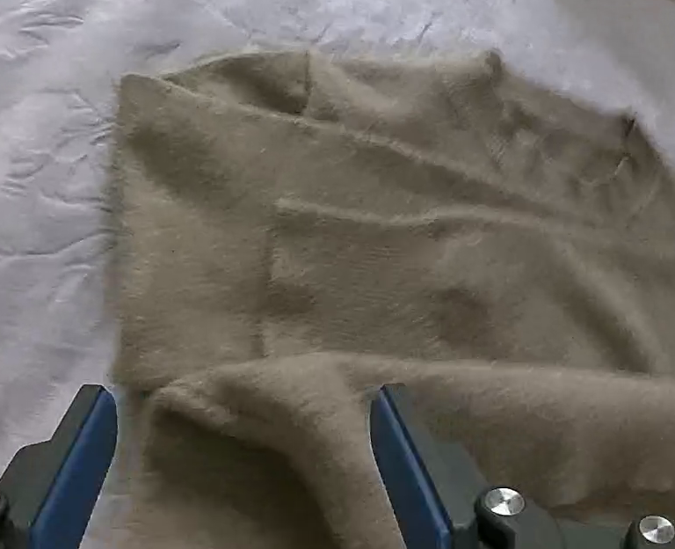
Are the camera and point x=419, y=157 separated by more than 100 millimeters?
Yes.
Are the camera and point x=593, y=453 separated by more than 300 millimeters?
No.
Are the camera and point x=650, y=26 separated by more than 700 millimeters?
No.
